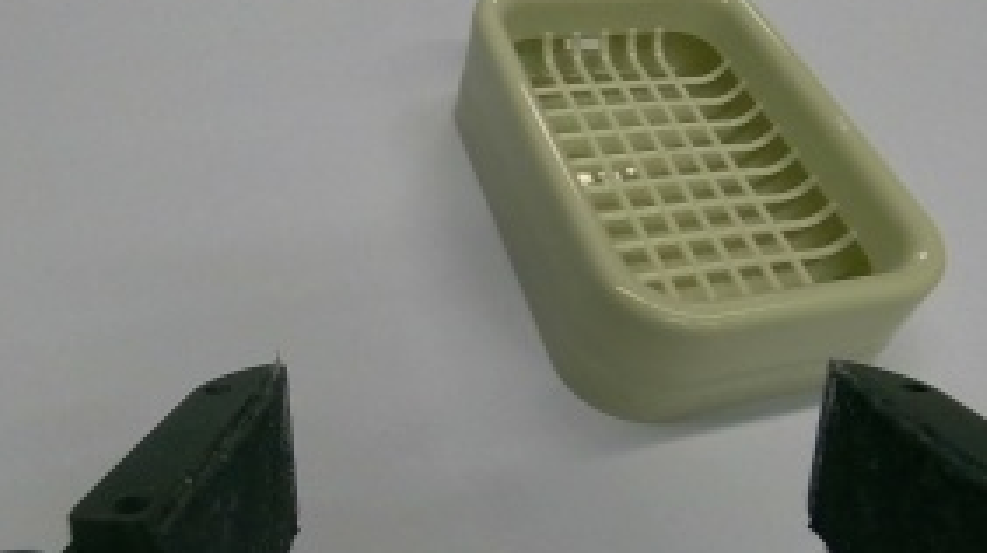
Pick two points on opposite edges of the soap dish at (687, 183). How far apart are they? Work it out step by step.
True span ≈ 9.0 cm
Edge pixels: (509, 249), (843, 114)
Span in pixels = √((843 - 509)² + (249 - 114)²) = 360 px
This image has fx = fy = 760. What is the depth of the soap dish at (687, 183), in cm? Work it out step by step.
Depth = focal length × true span / span in pixels = 760 × 9.0 / 360 = 19.0 cm
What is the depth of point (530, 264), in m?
0.179
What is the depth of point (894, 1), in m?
0.292
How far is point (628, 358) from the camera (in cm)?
15.6
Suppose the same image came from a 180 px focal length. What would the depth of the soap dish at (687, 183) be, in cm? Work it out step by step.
Depth = focal length × true span / span in pixels = 180 × 9.0 / 360 = 4.5 cm
